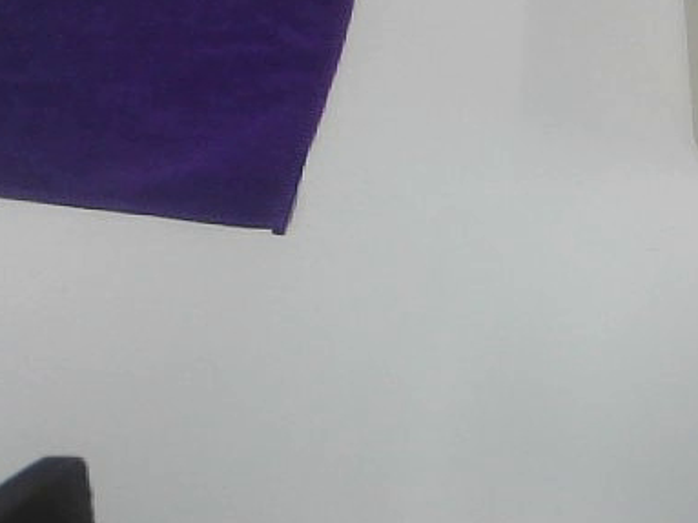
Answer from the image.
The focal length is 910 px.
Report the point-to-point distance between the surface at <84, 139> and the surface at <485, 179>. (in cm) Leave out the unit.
19.0
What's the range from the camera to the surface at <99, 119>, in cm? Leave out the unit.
45.1
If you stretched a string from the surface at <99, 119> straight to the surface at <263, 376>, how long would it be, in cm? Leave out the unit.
16.2
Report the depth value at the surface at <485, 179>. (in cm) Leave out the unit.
43.0
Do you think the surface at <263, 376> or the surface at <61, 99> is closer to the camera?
surface at <263, 376>
